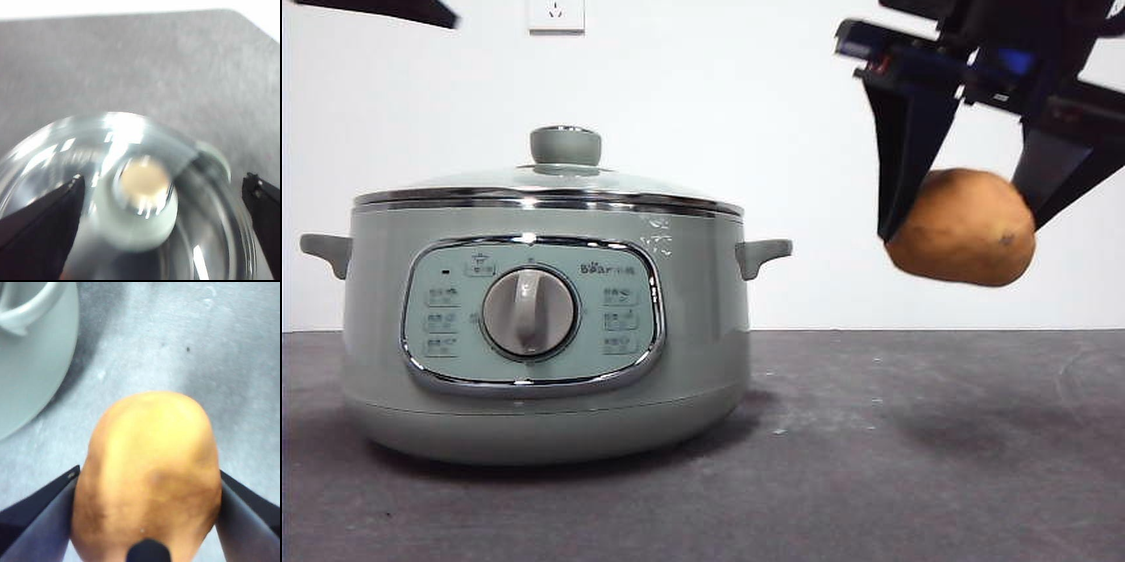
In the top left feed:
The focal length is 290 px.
In the plane perpendicular to the gripper's axis, the tool must move to align with the knob @ <141, 195> by 0.017 metres to the left and 0.053 metres down.
The remaining forward travel before the fingers are even with the knob @ <141, 195> is 0.069 metres.
